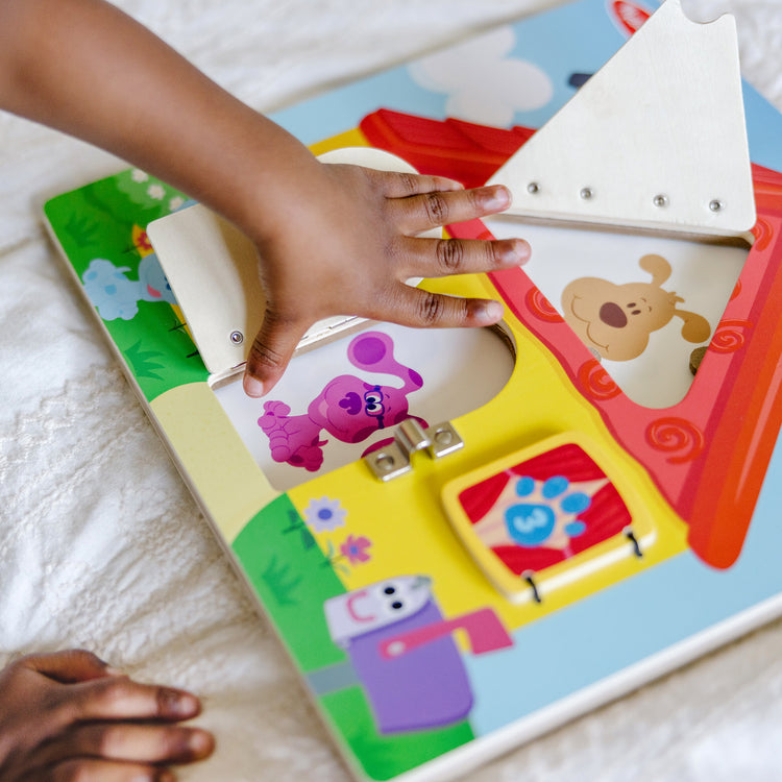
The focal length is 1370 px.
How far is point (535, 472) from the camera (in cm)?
47.3
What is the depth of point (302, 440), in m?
0.509
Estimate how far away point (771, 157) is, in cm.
57.2
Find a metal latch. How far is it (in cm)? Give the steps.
Pixel: (410, 444)
Edge pixels: (369, 466), (455, 430)
Apparent size = sqrt((455 - 369)^2 + (466 - 430)^2) = 93 px
Physical size ≈ 3.3 cm
Depth = focal length * physical size / apparent size = 1370 * 3.3 / 93 = 48.6 cm
